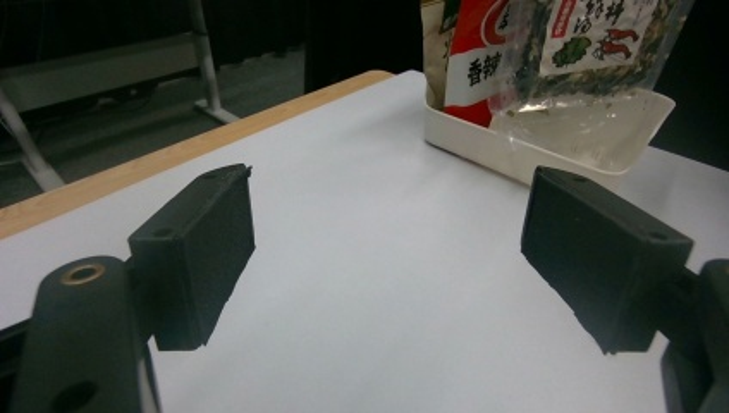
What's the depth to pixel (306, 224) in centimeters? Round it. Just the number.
34
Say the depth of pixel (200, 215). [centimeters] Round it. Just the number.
8
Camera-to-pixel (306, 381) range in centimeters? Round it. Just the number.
23
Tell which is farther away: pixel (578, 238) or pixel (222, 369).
pixel (222, 369)
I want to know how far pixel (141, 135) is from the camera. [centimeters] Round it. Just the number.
172
